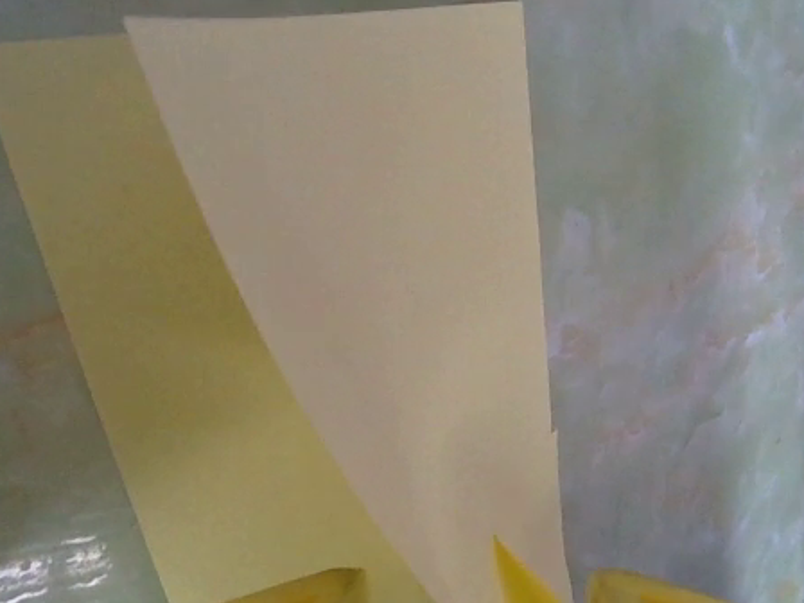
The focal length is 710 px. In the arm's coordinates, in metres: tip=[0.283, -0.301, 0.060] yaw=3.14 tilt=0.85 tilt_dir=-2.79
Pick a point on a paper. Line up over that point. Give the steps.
Paper: at (354, 148)
Going straight down, the gripper lands at: (292, 464)
Gap right in the picture ≈ 0.014 m
Gap up in the picture ≈ 0.055 m
Picture right, in the arm's axes = (cos(yaw), sin(yaw)) = (cos(3.14), sin(3.14)) = (-1.000, 0.002)
Picture up, in the arm's axes = (-sin(yaw), cos(yaw)) = (-0.002, -1.000)
Move = gap right × picture right + gap up × picture up = 0.014 × (-1.000, 0.002) + 0.055 × (-0.002, -1.000) = (-0.014, -0.055) m
Goal = tip + move = (0.283, -0.301) + (-0.014, -0.055) = (0.269, -0.356) m
Distance to move = √((-0.014)² + (-0.055)²) = 0.057 m
Lined up already (within 0.02 m)? 0.057 ≥ 0.02, so no
